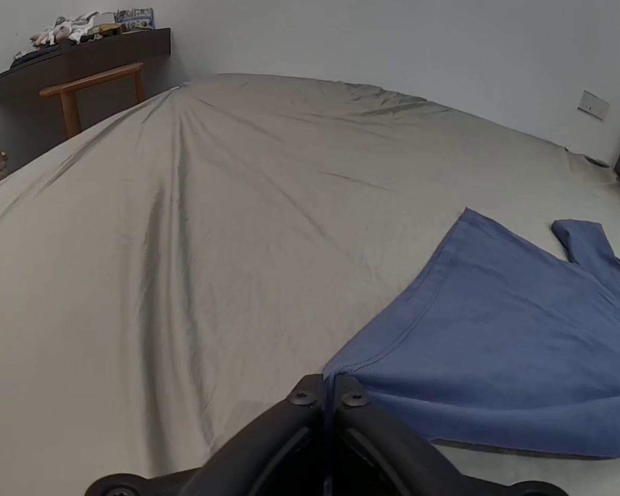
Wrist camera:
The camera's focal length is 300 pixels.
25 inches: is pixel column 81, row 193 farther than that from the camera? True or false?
False.
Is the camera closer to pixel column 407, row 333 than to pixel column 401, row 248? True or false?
True.
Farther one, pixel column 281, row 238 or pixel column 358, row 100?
Pixel column 358, row 100.
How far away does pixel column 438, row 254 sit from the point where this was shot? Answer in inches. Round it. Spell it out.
Thirteen inches.
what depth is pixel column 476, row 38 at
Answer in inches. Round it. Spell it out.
Thirty-four inches.
